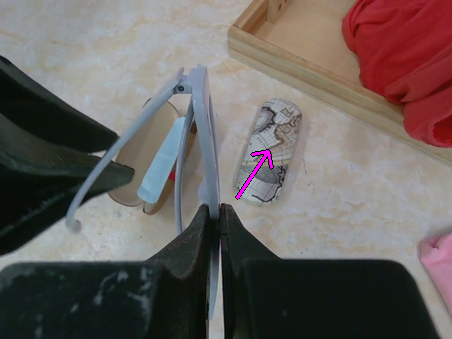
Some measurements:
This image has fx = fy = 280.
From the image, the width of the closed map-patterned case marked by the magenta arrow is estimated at 0.064 metres.
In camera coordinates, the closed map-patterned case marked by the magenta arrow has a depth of 0.363 metres.
